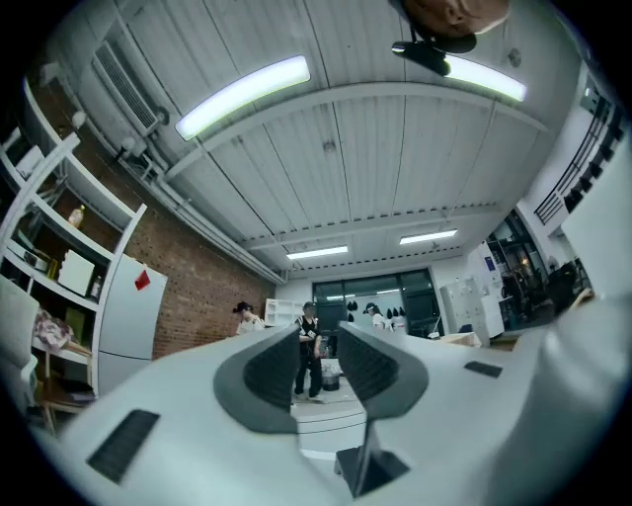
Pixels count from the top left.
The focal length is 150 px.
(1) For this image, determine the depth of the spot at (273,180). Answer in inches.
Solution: 73.8
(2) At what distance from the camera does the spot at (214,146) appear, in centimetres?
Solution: 117.8
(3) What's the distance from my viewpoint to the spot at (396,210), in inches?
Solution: 92.9
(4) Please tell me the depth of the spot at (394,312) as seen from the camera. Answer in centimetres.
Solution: 359.2
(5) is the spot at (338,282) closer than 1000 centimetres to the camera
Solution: Yes.
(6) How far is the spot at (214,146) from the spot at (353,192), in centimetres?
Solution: 182.8
